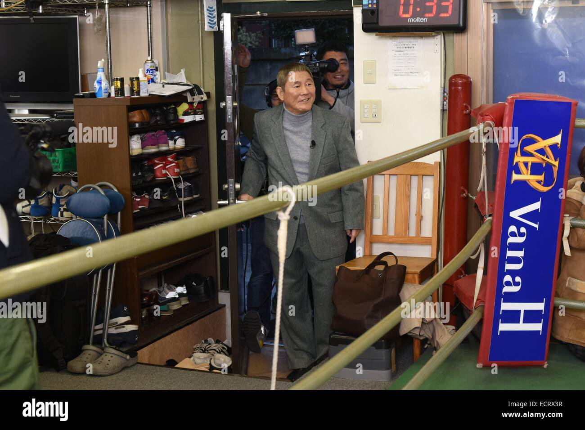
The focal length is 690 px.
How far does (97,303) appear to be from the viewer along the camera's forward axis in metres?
3.91

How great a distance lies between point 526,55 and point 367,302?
1632 mm

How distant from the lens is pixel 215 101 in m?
5.21

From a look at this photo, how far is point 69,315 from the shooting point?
367cm

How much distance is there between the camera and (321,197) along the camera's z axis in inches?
152

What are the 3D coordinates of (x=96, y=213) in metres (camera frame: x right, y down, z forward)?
(-1.11, -0.01, 3.87)

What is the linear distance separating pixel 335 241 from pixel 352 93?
4.28 feet

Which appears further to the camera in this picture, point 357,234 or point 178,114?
point 178,114

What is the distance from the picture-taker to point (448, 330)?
11.0 feet

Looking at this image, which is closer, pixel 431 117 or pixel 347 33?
pixel 431 117

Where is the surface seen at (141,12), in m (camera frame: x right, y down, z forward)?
(-1.14, -1.53, 5.19)

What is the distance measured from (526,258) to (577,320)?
1.22ft

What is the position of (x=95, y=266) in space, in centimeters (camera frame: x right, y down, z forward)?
(-29, 7, 99)

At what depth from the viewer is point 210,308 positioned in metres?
5.35

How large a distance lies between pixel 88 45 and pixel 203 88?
38.1 inches

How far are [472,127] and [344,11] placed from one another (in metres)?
1.97

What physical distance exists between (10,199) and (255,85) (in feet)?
13.8

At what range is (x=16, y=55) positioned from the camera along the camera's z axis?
5.01 m

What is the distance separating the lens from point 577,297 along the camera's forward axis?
278cm

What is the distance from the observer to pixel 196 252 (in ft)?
16.9

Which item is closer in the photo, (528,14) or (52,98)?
(528,14)
